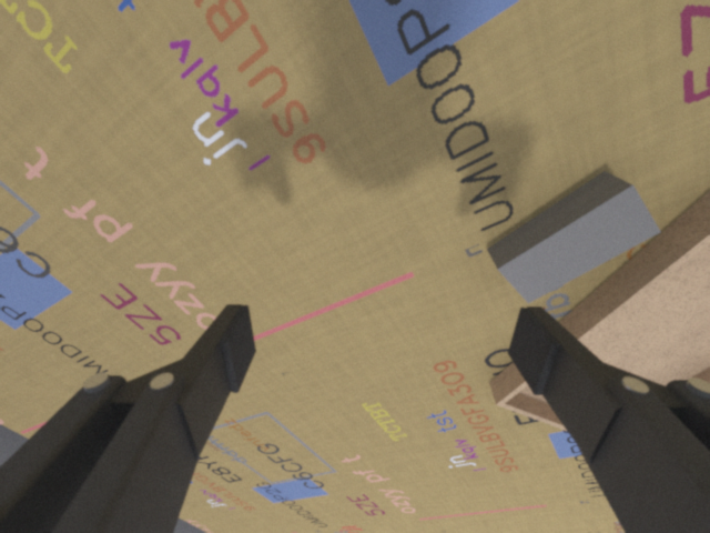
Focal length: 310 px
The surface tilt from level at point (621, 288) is 90°.
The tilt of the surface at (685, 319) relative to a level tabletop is 0°.
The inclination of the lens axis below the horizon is 57°.
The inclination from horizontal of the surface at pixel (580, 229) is 0°.
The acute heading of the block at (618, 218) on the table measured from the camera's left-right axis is 46°.
